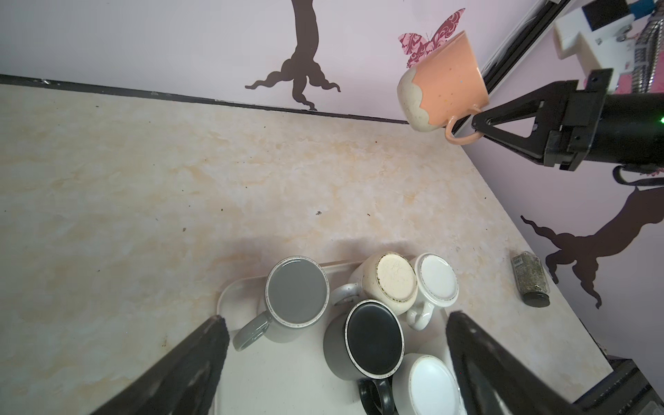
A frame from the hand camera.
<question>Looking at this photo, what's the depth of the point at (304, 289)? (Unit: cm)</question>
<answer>Around 27.0 centimetres</answer>
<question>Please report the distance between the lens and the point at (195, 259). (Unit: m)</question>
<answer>Around 0.356 metres</answer>
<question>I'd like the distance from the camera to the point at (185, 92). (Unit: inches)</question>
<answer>Around 21.5 inches</answer>
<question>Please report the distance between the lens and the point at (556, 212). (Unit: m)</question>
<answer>Around 0.630 metres</answer>
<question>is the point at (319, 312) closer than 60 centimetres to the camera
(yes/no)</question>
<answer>Yes</answer>
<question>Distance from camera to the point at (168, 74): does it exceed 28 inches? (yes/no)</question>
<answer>No</answer>
